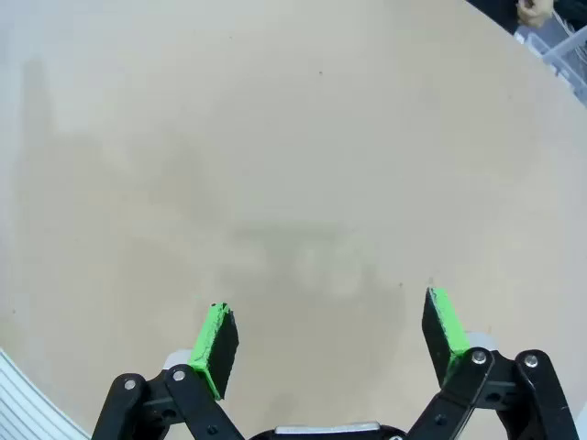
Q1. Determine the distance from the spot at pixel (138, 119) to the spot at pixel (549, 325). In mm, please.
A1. Straight line: 456 millimeters.

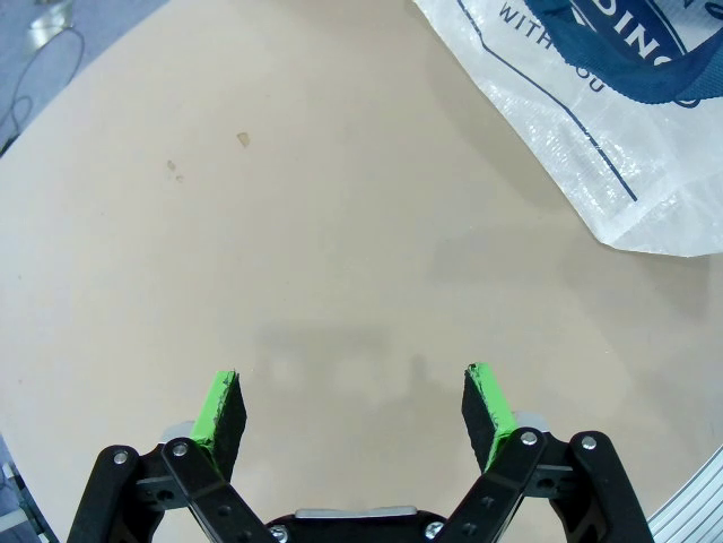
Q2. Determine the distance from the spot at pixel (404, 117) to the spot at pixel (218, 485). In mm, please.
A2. Straight line: 240 millimeters.

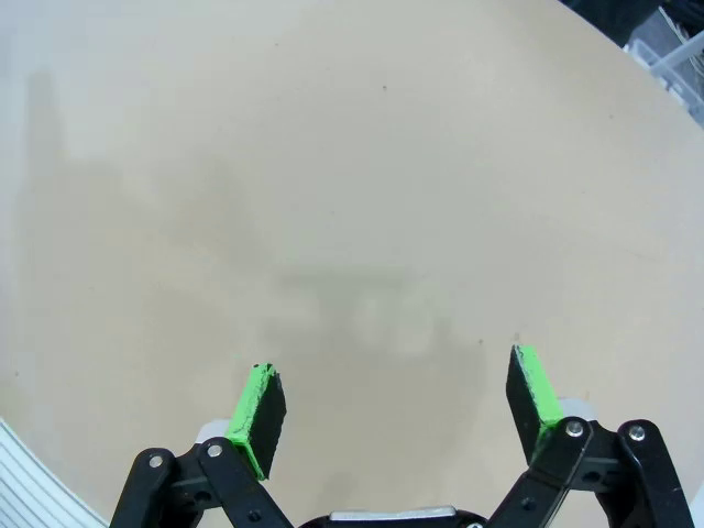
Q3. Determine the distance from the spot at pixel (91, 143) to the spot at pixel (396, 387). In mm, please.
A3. Straight line: 291 millimeters.

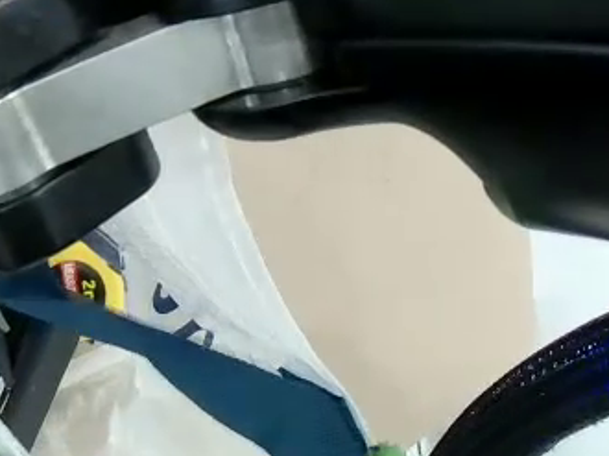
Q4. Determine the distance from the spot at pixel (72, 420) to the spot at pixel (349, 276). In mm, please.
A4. Straight line: 254 millimeters.

